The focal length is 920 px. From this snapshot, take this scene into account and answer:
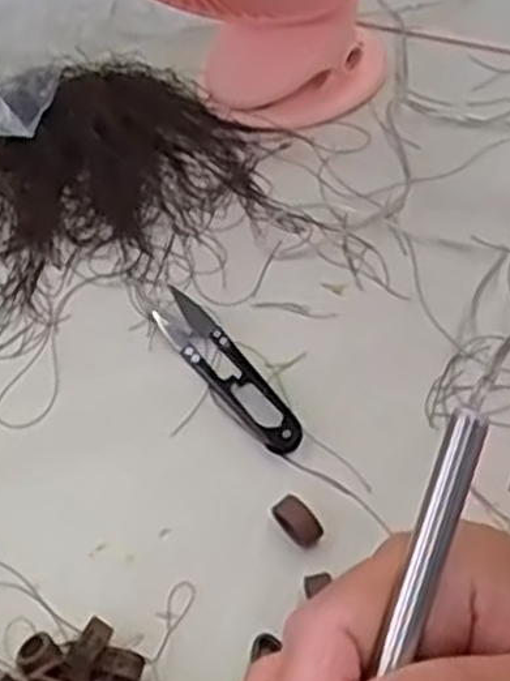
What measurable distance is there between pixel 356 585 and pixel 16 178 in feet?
1.09

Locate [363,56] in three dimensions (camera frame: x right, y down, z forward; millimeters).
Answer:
(63, -165, 526)

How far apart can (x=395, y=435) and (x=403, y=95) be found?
0.701ft

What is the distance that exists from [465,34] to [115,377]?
31.1cm

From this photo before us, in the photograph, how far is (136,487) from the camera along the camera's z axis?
1.291 ft

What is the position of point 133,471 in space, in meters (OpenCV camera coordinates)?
(-0.052, 0.056, 0.399)

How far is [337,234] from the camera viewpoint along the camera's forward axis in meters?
0.47

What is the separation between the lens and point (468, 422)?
0.723 feet

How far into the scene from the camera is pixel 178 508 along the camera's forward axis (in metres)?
0.39

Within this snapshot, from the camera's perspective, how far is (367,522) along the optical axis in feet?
1.24

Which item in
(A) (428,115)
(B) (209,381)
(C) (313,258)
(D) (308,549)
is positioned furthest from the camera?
(A) (428,115)

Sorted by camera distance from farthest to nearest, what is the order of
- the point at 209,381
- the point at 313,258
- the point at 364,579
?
the point at 313,258 → the point at 209,381 → the point at 364,579

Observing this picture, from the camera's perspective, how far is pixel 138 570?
37.2 centimetres

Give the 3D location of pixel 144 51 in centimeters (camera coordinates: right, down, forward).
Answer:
(-7.2, -18.9, 58.6)

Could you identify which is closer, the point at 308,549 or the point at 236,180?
the point at 308,549

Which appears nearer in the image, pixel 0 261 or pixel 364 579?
pixel 364 579

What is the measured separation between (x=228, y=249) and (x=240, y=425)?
104 mm

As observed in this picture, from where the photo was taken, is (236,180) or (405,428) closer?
(405,428)

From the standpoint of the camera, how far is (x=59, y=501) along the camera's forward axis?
39.0 cm

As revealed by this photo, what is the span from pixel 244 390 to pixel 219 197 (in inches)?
4.75

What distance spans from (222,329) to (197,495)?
0.266 feet

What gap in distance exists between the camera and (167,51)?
587mm

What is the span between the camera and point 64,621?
1.178ft
